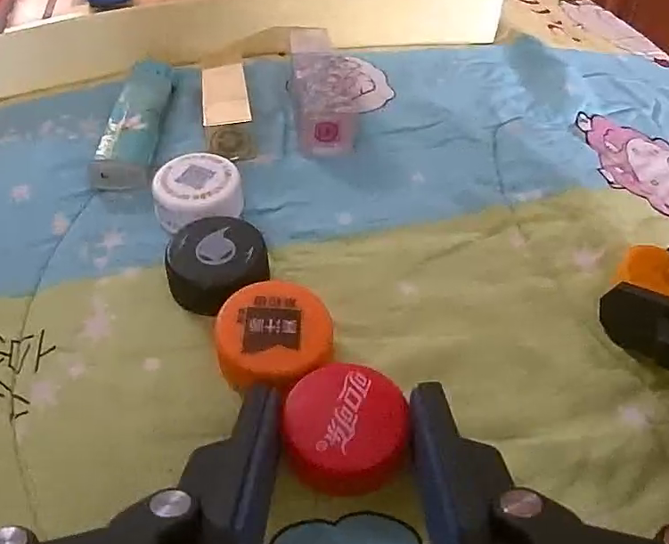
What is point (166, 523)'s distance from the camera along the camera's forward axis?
7.5 cm

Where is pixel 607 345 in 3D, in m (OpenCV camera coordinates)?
(0.080, 0.022, 0.146)

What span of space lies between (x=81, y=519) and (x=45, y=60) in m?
0.211

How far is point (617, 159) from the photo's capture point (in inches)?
8.45

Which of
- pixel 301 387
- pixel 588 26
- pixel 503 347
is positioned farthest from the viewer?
pixel 588 26

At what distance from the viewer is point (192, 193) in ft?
0.544

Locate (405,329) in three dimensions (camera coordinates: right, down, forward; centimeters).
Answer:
(1.9, 1.6, 14.8)

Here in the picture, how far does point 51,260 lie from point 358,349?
0.328 ft

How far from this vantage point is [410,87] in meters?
0.238

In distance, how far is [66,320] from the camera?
0.469ft

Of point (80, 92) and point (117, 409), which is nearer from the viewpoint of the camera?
point (117, 409)

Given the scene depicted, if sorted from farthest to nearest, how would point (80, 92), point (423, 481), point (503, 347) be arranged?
point (80, 92)
point (503, 347)
point (423, 481)

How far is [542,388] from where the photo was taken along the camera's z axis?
0.448 ft

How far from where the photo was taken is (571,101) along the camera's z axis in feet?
0.790

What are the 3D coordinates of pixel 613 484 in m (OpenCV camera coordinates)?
(0.069, 0.054, 0.117)

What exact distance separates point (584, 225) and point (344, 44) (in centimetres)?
15.7

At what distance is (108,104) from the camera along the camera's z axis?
8.63 inches

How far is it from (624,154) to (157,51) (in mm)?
224

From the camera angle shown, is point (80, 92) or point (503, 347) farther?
point (80, 92)

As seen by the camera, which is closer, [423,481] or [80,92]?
[423,481]

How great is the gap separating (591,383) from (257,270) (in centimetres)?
9.8

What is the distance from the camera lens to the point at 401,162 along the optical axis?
0.199 metres

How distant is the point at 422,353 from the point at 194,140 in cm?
12.3
